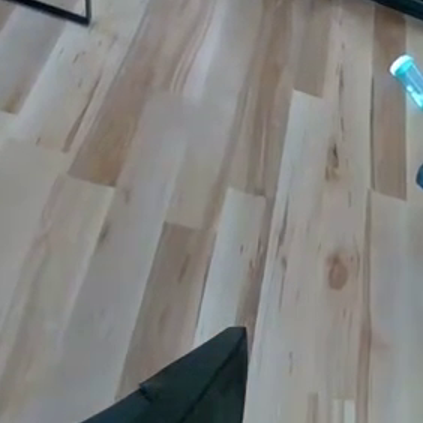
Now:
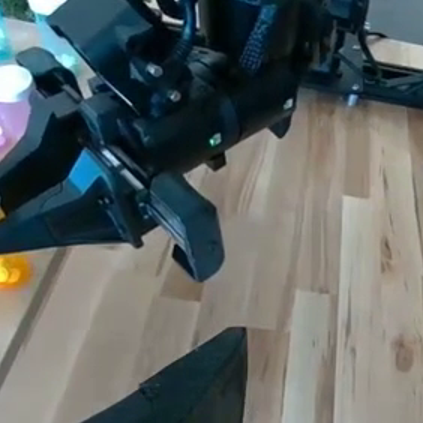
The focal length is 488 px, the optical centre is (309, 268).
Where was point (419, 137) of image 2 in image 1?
[384, 38]
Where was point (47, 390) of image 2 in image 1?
out of view
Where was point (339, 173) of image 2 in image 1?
[292, 64]
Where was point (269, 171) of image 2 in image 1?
[212, 48]
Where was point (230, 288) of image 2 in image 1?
[151, 177]
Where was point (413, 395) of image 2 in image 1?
[343, 314]
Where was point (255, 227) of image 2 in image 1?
[188, 111]
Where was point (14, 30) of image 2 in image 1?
out of view
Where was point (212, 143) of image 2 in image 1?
moved
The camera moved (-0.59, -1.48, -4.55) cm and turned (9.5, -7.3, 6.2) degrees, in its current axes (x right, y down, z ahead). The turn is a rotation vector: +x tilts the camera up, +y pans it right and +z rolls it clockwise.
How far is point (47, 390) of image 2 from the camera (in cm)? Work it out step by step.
Same point in image 1: out of view, so can't triangulate
Depth ≈ 39.1 cm
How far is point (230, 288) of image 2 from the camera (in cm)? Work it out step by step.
Same point in image 1: (151, 177)
Lens distortion: small
Corrected for the turn = (151, 177) rotated by (-9.5, 7.3, -6.2) degrees = (215, 274)
Parallax in x = 215 - 230 = -15 px
Pixels from centre = 215 - 309 = -94 px
Depth = (focal length × move right - pixels from centre × move ahead) / parallax = (488 × (-0.59) - (-94) × (-4.55)) / (-15) = (-287.92 - 427.7) / (-15) = -715.62 / (-15) = 47.7 cm
